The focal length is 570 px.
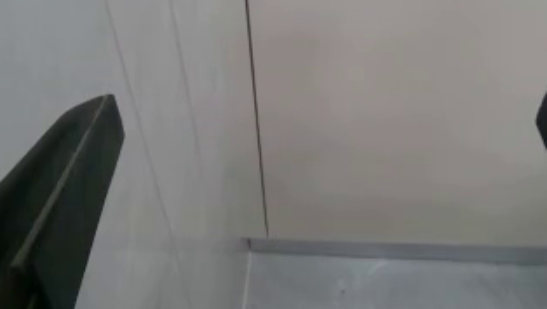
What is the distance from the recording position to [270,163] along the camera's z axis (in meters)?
0.631

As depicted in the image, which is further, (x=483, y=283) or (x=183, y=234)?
(x=483, y=283)

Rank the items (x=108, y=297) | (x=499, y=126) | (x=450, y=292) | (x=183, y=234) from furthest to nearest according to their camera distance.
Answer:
(x=450, y=292)
(x=499, y=126)
(x=183, y=234)
(x=108, y=297)

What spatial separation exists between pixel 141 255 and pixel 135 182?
0.047m

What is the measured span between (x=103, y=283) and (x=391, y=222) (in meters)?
0.482

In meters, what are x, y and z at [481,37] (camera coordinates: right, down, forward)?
(0.187, -0.105, 0.501)

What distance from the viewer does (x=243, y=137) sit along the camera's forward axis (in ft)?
1.955

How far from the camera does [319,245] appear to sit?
81.8 centimetres

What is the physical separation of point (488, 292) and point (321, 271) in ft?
0.768

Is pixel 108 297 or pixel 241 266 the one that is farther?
pixel 241 266

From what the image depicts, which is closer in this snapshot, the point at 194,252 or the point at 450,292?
the point at 194,252

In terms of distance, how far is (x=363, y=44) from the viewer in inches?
20.06

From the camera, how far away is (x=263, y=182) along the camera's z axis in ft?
2.150

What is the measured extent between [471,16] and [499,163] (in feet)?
0.652

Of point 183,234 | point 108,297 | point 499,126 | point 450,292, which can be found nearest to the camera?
point 108,297

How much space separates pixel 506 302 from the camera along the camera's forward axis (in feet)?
2.543

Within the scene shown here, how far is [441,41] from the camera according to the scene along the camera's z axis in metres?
0.504

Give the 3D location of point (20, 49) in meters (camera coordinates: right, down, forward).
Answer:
(-0.082, -0.034, 0.185)

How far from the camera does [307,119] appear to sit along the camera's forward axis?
581 millimetres

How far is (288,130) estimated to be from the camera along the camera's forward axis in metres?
0.594

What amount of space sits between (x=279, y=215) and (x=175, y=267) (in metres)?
0.310

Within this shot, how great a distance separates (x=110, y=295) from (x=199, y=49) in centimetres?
20.8

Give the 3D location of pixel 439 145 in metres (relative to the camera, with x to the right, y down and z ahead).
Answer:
(0.178, -0.010, 0.600)
